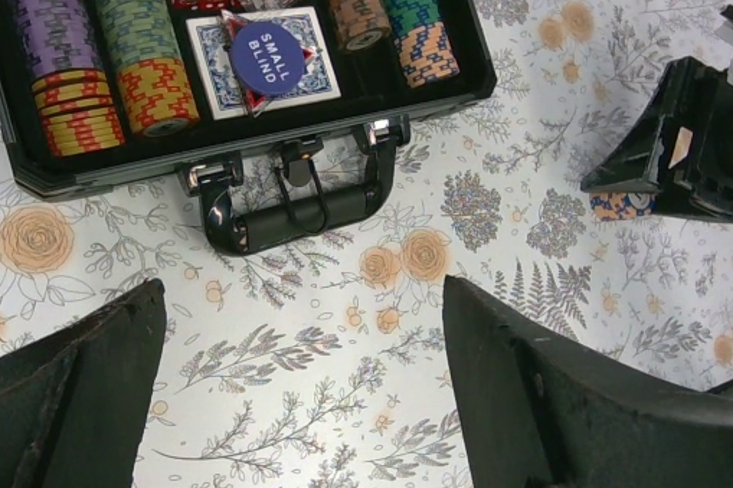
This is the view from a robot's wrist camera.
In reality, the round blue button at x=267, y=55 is 4.7 cm wide.
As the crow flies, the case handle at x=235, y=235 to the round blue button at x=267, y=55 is 11.2 cm.
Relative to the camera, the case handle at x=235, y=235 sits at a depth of 34.2 cm.
